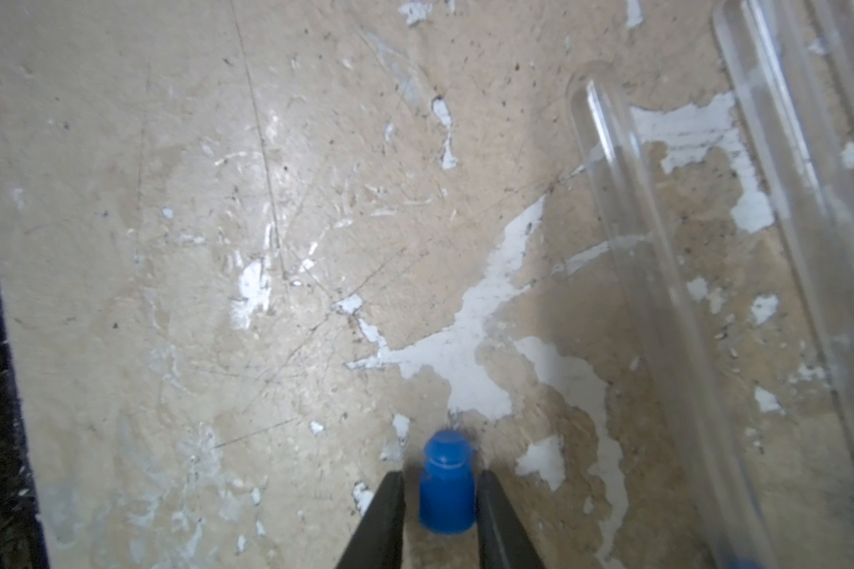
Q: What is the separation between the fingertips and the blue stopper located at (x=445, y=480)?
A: approx 8 mm
